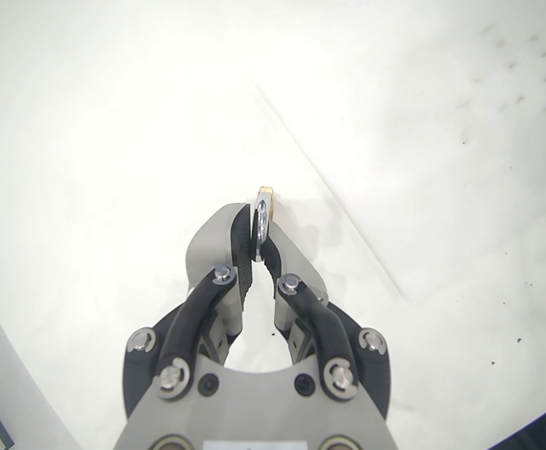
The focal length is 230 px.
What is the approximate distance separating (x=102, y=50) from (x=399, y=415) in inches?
15.06

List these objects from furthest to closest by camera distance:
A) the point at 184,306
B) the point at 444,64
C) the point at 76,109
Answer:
1. the point at 76,109
2. the point at 444,64
3. the point at 184,306

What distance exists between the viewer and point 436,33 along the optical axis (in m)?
0.15

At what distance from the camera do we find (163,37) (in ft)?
0.54

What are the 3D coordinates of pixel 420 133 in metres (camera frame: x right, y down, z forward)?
(0.101, -0.063, 0.158)

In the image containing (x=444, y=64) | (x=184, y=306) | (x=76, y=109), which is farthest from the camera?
(x=76, y=109)

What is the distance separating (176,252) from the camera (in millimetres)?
178

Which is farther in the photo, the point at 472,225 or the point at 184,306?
the point at 472,225

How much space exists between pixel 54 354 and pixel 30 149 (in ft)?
0.63

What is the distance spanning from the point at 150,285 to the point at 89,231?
0.07m

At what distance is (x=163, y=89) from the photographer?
6.64 inches

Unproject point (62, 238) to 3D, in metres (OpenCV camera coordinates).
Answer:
(-0.184, 0.011, 0.184)

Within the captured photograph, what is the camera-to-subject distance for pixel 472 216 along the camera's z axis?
0.527ft

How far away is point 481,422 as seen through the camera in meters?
0.17

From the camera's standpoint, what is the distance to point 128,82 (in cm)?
17.0

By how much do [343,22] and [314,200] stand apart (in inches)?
4.96

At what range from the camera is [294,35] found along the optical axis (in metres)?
0.16

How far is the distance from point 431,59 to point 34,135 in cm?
32.1

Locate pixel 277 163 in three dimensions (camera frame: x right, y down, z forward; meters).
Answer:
(0.003, -0.045, 0.167)

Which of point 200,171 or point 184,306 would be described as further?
point 200,171

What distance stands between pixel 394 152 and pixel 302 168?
64mm

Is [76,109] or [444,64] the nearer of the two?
[444,64]

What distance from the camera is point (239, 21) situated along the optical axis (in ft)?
0.53
